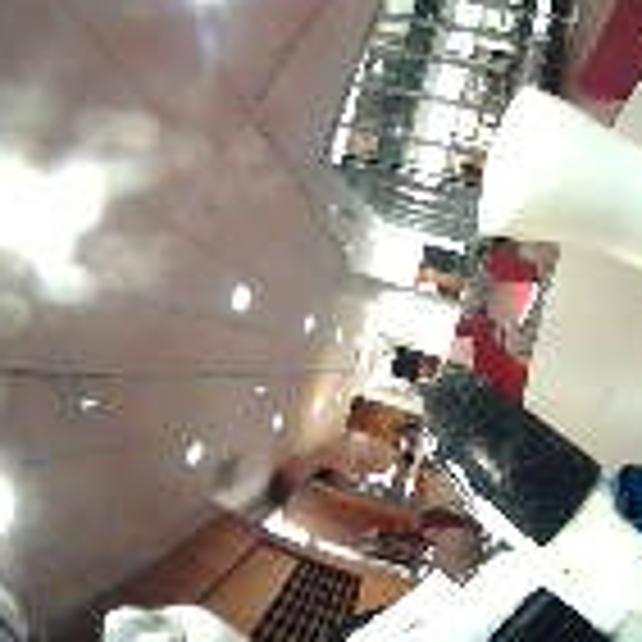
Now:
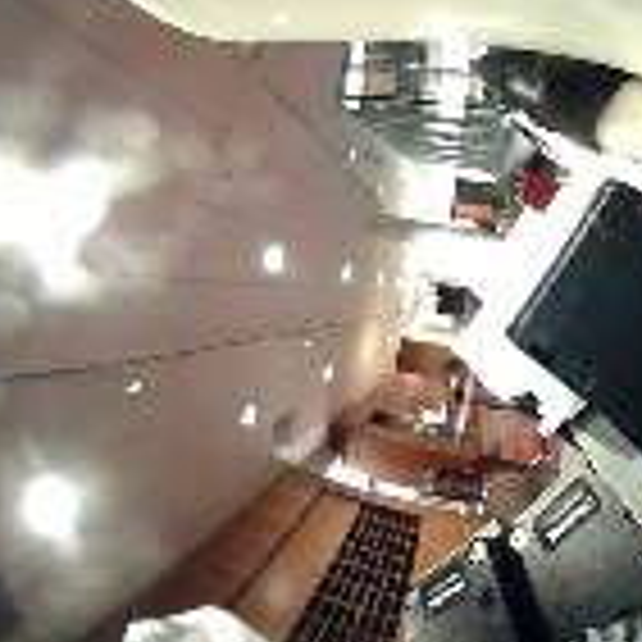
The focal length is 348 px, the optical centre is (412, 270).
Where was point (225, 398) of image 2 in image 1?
[175, 431]
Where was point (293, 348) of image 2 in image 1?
[248, 391]
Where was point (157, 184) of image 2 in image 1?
[142, 207]
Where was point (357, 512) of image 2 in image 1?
[294, 565]
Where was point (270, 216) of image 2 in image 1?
[244, 257]
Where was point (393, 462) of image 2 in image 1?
[335, 520]
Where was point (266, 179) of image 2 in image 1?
[246, 221]
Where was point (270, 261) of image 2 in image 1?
[238, 302]
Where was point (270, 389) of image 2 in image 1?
[220, 429]
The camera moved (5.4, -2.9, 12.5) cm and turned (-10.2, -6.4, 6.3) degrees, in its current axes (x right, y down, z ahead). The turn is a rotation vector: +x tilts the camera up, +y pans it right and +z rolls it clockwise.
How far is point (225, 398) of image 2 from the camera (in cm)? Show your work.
Same point in image 1: (175, 431)
Lens distortion: too large to triangulate
Depth by eye ≈ 301.5 cm
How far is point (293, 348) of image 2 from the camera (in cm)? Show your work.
Same point in image 1: (248, 391)
Lens distortion: too large to triangulate
Depth by eye ≈ 404.7 cm
